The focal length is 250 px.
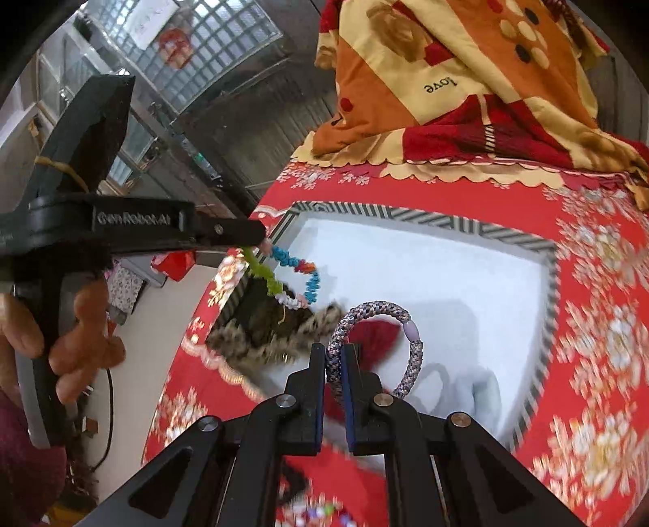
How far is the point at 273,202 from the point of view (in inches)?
17.05

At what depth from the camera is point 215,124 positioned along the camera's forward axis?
2.503 feet

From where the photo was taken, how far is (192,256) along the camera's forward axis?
7.298 feet

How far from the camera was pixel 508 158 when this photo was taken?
253 mm

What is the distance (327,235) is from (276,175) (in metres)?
0.78

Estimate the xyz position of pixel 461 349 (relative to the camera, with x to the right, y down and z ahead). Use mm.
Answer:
(115, 53, 186)

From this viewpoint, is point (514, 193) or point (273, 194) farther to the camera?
point (273, 194)

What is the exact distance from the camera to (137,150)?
3.273 ft

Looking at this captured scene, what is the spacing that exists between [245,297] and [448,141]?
358mm

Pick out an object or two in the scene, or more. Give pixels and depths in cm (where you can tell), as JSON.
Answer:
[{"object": "red tabletop", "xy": [587, 324]}, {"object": "beaded bracelet", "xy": [298, 279]}, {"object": "leopard bow", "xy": [259, 340], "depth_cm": 23.8}, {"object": "red bow", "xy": [375, 334], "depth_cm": 21.6}, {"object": "braided cord bracelet", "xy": [410, 334]}, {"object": "tray", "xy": [426, 214], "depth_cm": 23.1}]

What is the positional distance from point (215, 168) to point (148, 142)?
0.42 m

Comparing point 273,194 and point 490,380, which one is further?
point 273,194

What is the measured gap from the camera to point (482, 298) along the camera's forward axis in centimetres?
19.8

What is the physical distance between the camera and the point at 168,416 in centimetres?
29.6

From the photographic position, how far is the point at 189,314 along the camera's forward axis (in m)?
1.87

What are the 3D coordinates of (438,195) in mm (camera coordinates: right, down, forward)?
(143, -118, 283)

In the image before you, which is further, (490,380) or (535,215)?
(535,215)

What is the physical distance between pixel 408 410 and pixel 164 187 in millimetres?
1863
